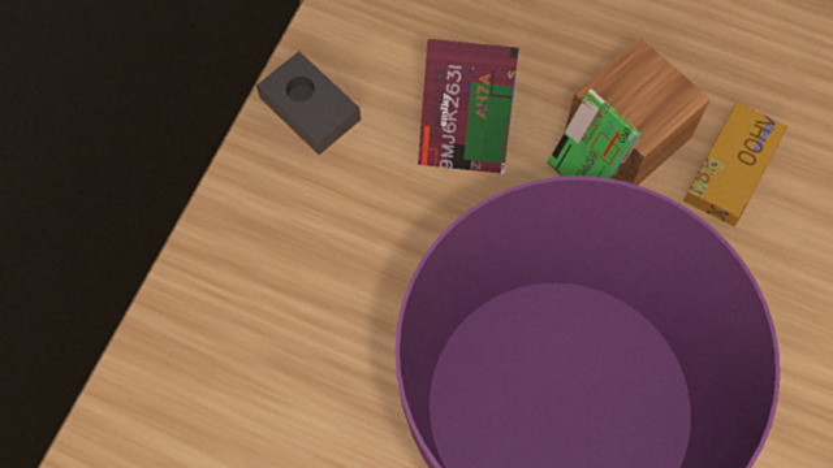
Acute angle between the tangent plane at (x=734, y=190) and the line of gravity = 90°
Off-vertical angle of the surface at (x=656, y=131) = 90°
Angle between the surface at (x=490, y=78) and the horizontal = 52°
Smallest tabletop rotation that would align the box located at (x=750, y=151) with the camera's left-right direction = 60°
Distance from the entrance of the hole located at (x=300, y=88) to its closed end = 1.2 centimetres
